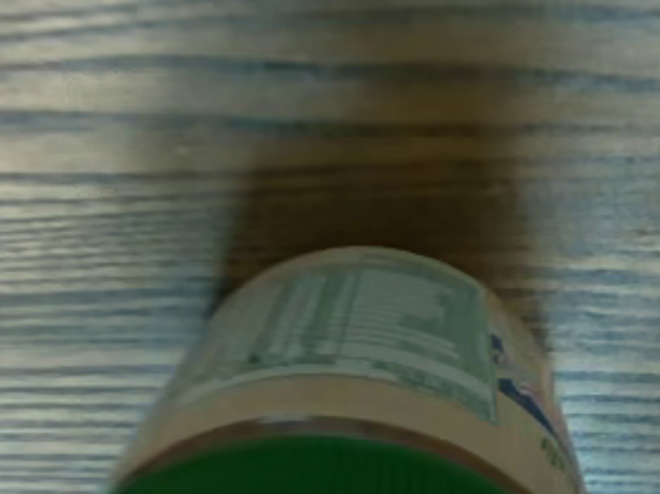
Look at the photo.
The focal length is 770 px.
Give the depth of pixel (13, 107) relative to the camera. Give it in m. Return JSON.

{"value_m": 0.133}

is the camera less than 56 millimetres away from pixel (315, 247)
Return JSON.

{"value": false}

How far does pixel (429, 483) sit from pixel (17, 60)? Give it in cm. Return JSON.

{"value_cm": 10.0}

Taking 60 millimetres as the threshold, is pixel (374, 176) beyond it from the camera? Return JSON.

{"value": true}

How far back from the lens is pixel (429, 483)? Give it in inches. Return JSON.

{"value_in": 2.9}

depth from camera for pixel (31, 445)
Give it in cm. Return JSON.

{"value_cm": 15.6}

